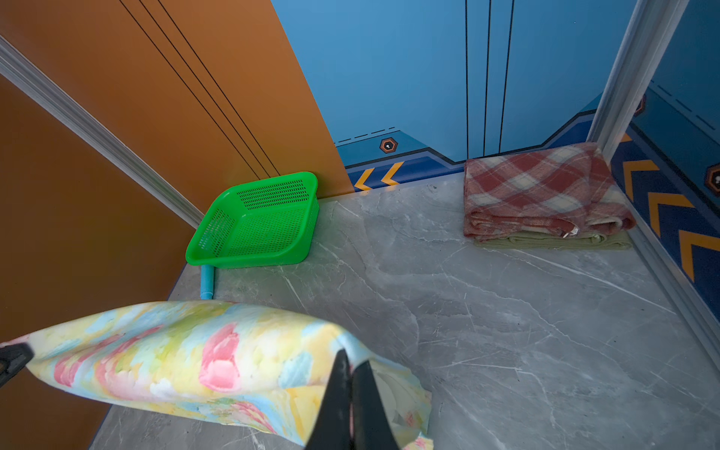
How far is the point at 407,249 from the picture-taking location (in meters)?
0.581

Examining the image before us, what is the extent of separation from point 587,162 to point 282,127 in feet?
2.128

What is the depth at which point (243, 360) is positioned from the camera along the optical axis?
12.3 cm

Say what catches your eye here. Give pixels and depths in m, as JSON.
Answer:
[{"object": "olive skirt", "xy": [553, 241], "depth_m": 0.467}]

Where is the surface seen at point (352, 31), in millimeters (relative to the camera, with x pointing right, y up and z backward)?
(3, 326, -472)

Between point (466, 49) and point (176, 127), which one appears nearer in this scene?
point (466, 49)

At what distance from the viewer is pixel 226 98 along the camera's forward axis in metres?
0.596

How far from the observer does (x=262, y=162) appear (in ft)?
2.413

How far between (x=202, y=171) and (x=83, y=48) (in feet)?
1.107

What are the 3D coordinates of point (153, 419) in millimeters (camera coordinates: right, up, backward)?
(-431, -413, -551)

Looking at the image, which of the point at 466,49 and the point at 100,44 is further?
the point at 100,44

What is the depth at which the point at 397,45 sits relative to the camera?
48.4 centimetres

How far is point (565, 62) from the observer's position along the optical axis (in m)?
0.475

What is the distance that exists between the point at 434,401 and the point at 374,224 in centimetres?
37.1

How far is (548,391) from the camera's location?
14.34 inches

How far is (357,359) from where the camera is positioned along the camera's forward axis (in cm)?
8.5

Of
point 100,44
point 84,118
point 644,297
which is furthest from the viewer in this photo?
point 84,118

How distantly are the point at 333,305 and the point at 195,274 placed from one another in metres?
0.496
